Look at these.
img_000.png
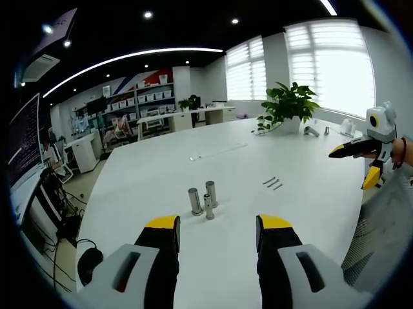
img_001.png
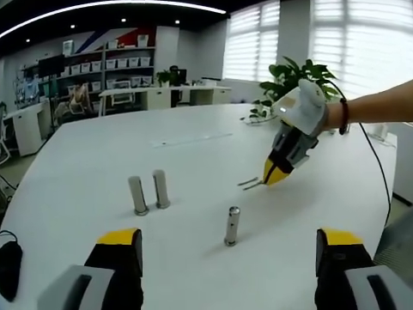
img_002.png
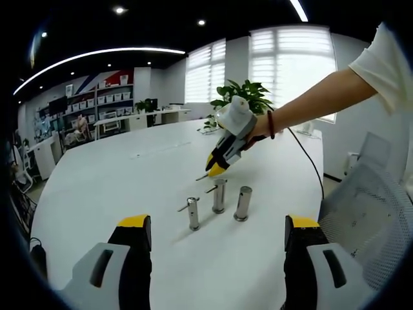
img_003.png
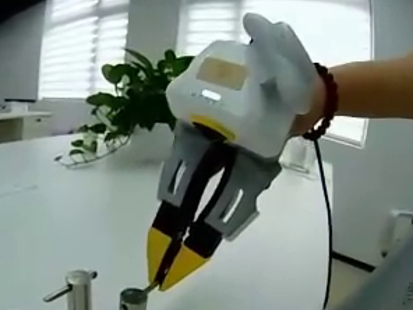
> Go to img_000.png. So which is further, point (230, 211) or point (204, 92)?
point (204, 92)
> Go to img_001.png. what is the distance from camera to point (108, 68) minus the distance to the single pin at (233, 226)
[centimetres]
386.5
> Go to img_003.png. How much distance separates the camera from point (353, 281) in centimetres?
189.9
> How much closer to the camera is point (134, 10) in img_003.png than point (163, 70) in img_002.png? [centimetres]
170.9
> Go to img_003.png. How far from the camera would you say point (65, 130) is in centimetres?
356.2
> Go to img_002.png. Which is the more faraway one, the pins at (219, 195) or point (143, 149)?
point (143, 149)
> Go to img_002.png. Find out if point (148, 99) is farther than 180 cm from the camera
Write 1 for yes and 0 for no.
1
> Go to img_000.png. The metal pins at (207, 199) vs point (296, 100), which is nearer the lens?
metal pins at (207, 199)
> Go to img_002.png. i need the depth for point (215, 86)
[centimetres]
313.5
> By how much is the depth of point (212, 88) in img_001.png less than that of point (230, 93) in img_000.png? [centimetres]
77.8
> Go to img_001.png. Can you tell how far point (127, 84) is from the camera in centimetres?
384.7
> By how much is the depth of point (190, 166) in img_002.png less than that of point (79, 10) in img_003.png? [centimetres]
299.5
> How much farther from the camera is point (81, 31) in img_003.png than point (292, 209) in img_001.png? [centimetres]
310.8
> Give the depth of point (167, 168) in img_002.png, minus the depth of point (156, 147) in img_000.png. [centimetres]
-35.0
